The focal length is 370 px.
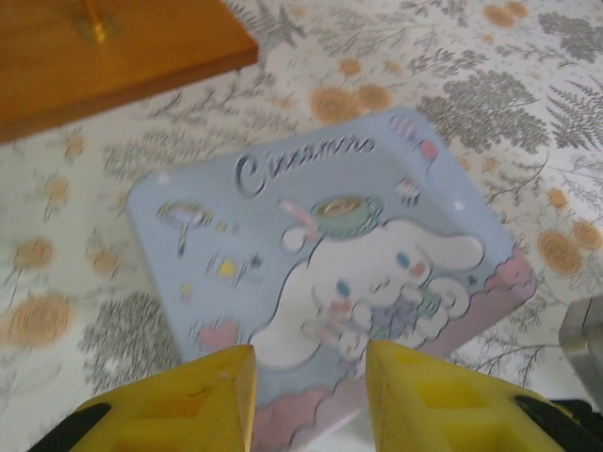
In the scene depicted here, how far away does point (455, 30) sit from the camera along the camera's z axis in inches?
15.87

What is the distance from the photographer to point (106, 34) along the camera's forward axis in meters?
0.27

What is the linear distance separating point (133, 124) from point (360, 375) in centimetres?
22.7

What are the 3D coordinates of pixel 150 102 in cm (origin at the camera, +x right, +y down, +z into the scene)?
(-11.6, -9.3, 27.3)

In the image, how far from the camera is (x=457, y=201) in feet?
0.65

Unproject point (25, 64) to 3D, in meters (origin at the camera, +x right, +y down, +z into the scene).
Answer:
(-0.187, -0.109, 0.243)

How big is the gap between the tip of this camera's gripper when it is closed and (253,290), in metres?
0.06

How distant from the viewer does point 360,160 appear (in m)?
0.20

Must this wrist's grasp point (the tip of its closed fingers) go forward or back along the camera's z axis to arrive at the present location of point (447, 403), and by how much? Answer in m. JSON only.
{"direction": "back", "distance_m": 0.021}

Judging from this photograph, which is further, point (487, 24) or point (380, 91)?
point (487, 24)

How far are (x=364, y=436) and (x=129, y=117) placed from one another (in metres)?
0.26

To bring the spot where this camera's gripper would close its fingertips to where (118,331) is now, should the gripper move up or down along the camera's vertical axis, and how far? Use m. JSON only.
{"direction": "down", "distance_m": 0.024}

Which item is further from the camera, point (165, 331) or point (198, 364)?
point (165, 331)

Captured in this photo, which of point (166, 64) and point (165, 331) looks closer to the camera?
point (165, 331)

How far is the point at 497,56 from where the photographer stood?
15.72 inches

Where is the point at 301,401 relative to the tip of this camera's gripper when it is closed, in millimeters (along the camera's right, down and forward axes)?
(-3, 33, 46)

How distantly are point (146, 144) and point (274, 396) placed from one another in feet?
0.65

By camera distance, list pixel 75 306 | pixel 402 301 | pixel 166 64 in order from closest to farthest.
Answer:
pixel 402 301 < pixel 75 306 < pixel 166 64

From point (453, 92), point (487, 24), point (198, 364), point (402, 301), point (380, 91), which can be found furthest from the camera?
point (487, 24)

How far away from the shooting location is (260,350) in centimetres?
14.4

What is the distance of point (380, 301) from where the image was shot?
0.16m

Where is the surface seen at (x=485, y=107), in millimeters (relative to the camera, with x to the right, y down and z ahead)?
(177, -116, 357)

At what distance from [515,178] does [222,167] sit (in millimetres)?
272

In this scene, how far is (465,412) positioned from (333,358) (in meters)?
0.09

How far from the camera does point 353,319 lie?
15.8 centimetres

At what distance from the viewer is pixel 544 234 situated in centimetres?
30.3

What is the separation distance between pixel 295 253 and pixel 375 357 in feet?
0.28
